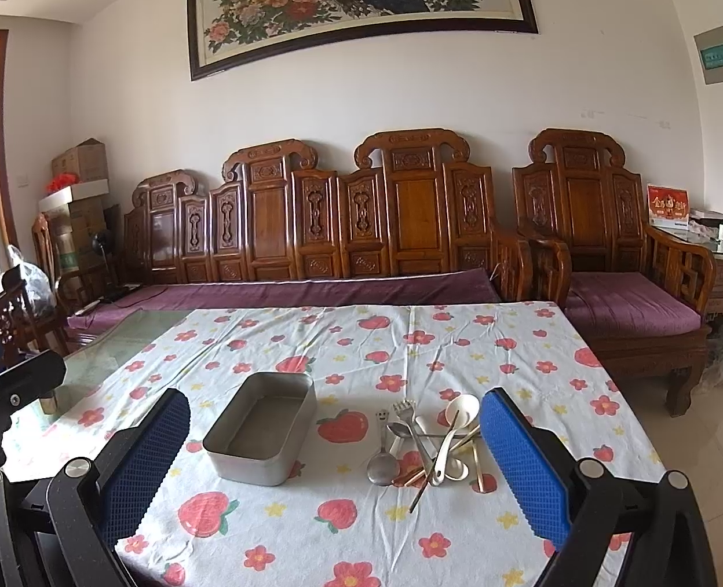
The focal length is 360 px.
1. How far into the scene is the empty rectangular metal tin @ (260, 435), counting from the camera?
The range from the camera to the empty rectangular metal tin @ (260, 435) is 20.4 in.
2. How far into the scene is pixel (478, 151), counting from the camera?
The range from the camera to pixel (478, 151) is 58.1 in.
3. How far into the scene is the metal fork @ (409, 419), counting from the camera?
The range from the camera to the metal fork @ (409, 419) is 19.8 in.
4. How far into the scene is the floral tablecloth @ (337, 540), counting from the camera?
The range from the camera to the floral tablecloth @ (337, 540) is 13.2 in.
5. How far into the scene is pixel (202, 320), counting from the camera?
The range from the camera to pixel (202, 320) is 38.9 in.
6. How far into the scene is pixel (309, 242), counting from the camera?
The range from the camera to pixel (309, 242) is 64.8 in.
